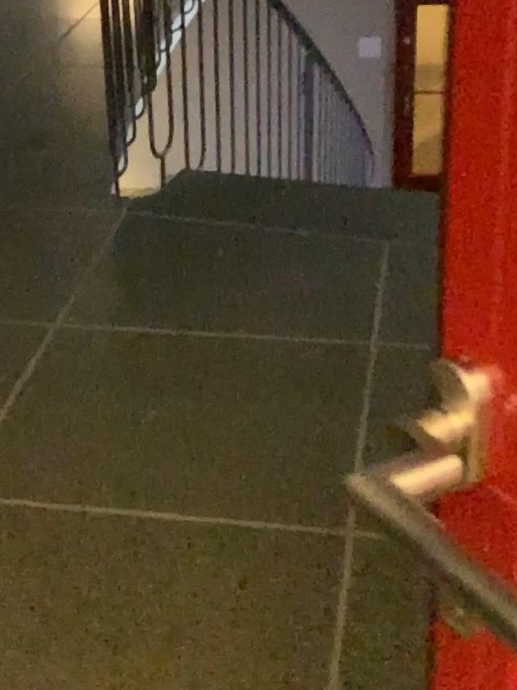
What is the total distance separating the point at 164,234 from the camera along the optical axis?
3.45 metres

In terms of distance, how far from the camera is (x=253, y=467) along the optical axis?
2506mm

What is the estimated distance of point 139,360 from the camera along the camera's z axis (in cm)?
288

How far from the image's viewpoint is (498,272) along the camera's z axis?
2.02 ft

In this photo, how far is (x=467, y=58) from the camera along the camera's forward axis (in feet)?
1.94

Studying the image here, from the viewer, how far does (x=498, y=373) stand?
0.63 metres

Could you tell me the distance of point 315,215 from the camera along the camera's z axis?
3527 mm

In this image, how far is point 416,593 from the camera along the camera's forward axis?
6.96 ft

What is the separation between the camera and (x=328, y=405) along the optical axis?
2711mm
